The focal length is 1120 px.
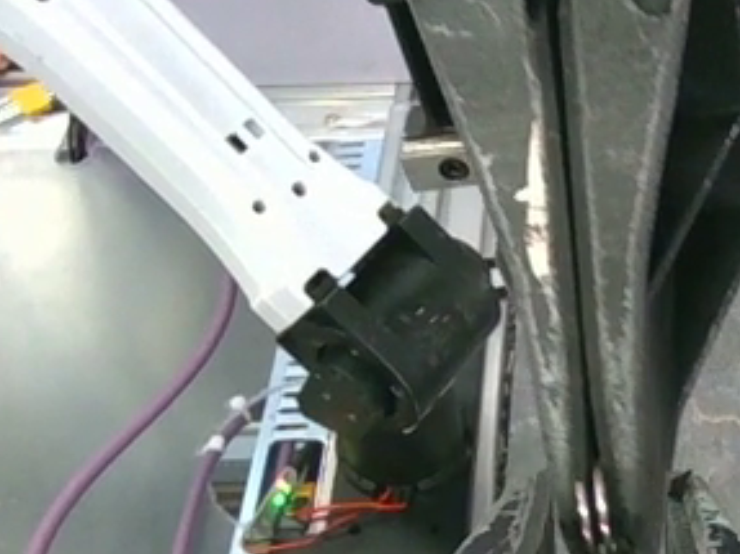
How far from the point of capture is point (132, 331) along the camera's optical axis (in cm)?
68.5

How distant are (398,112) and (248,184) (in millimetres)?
331

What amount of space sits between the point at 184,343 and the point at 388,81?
0.823ft

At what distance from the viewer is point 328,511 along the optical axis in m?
0.56

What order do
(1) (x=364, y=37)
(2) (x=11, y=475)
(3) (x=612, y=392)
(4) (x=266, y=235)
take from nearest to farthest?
(3) (x=612, y=392) → (4) (x=266, y=235) → (2) (x=11, y=475) → (1) (x=364, y=37)

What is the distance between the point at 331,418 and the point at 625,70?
0.37 m

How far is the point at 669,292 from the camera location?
0.590ft

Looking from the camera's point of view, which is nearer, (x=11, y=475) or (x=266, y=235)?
(x=266, y=235)

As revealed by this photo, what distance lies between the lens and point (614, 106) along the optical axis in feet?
0.50

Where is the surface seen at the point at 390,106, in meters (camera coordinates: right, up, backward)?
(0.018, 0.115, -0.789)

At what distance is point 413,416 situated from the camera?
472mm

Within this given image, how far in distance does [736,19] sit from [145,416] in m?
0.50

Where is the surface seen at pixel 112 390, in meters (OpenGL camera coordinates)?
(-0.137, -0.064, -0.656)

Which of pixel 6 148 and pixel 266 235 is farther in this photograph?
pixel 6 148

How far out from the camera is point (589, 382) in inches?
6.07

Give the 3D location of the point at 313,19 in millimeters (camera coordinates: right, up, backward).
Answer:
(-33, 170, -785)

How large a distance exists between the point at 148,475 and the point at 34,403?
0.293ft

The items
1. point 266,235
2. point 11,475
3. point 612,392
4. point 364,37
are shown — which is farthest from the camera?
point 364,37

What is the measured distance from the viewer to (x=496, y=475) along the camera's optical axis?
571 millimetres

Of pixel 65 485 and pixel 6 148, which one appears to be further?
pixel 6 148

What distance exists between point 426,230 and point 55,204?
359mm

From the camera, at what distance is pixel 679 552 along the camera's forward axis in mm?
115

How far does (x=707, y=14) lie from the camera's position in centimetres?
17.2
